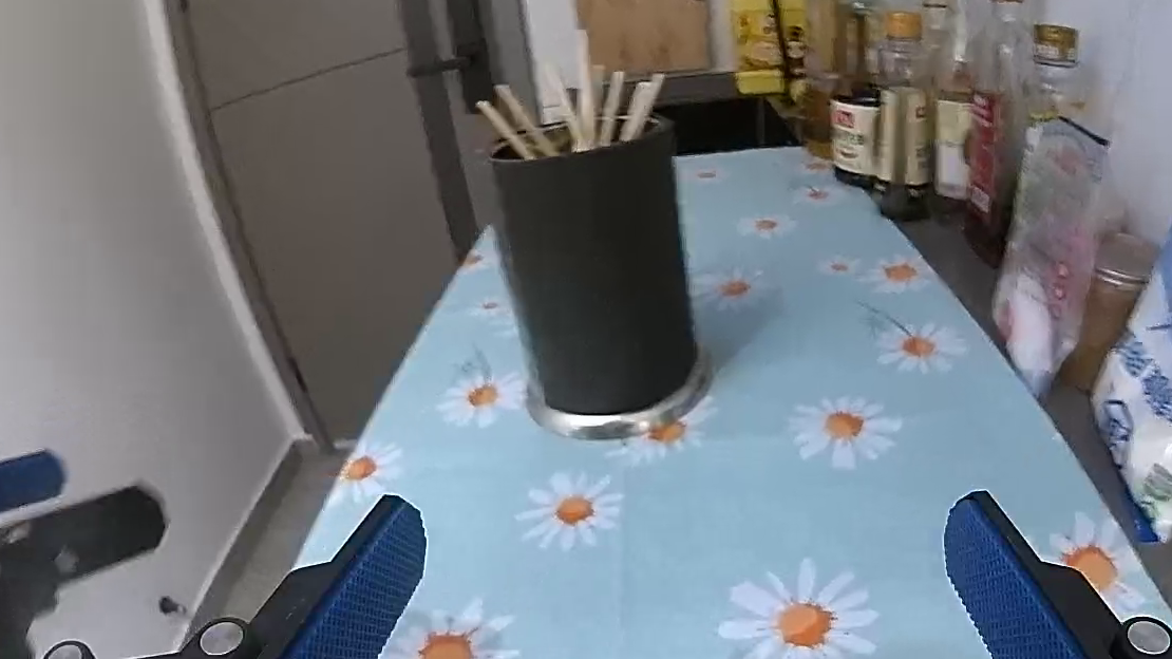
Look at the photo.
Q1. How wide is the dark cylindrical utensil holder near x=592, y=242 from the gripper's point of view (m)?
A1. Roughly 0.097m

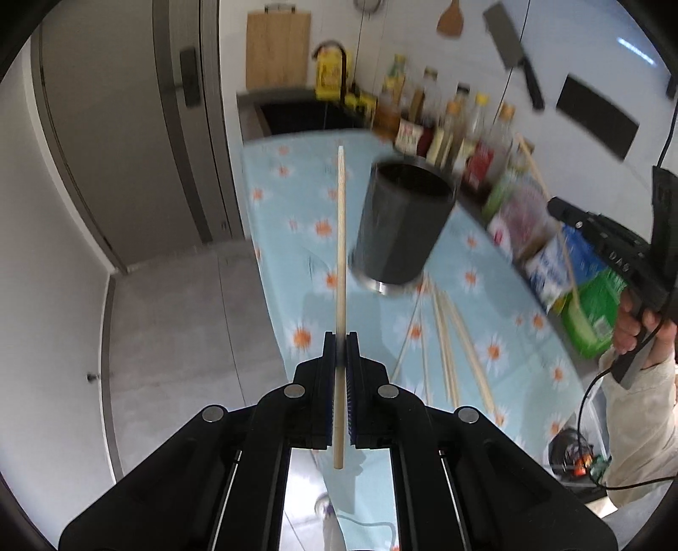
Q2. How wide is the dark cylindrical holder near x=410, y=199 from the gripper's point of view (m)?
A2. Roughly 0.097m

